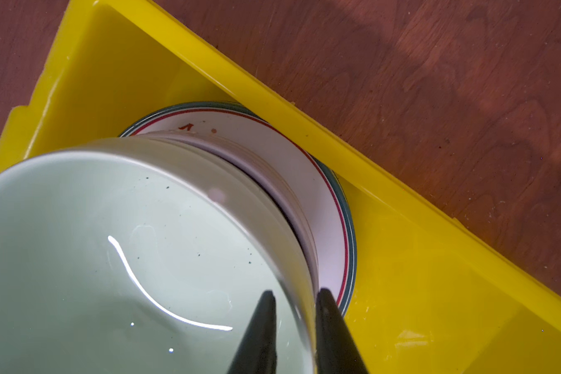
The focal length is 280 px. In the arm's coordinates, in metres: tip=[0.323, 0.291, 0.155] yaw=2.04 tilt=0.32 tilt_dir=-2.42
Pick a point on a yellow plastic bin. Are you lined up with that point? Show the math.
Yellow plastic bin: at (462, 329)
Spot straight below the gripper: (292, 306)
Gap right in the image ≈ 0.134 m
Gap up in the image ≈ -0.117 m
Image right, in the arm's axes = (cos(yaw), sin(yaw)) = (cos(2.04), sin(2.04)) = (-0.452, 0.892)
Image up, in the arm's axes = (-sin(yaw), cos(yaw)) = (-0.892, -0.452)
Move = gap right × image right + gap up × image up = 0.134 × (-0.452, 0.892) + (-0.117) × (-0.892, -0.452) = (0.044, 0.172) m
Goal = tip + move = (0.323, 0.291) + (0.044, 0.172) = (0.367, 0.463) m
Length of the move = √(0.044² + 0.172²) = 0.178 m
Lined up (within 0.02 m)? 0.178 ≥ 0.02, so no
